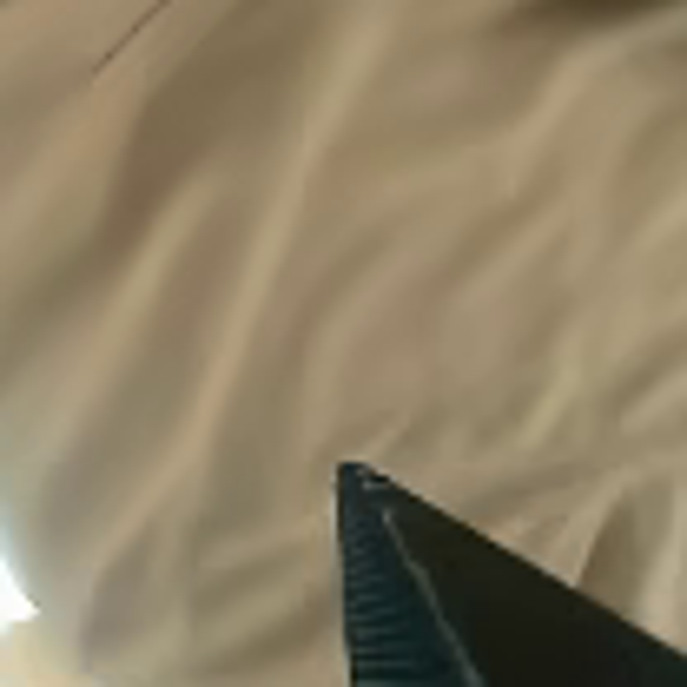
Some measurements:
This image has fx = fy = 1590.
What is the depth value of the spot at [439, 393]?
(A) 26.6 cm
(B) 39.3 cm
(B) 39.3 cm
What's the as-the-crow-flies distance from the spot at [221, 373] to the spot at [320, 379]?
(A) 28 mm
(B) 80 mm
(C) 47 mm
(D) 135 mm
(A) 28 mm
